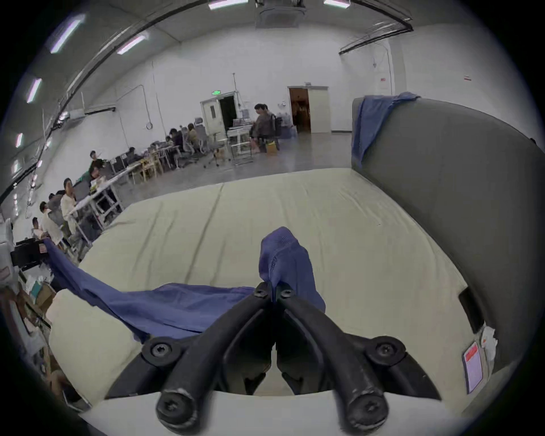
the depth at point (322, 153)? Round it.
341 cm
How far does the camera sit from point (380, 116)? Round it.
55 cm
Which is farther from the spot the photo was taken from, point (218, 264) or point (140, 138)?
Point (140, 138)
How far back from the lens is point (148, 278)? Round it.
46 cm
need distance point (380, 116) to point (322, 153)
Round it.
308 cm
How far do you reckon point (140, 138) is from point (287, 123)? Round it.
676 cm
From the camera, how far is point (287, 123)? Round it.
560 cm
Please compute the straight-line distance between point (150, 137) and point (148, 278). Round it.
810 cm
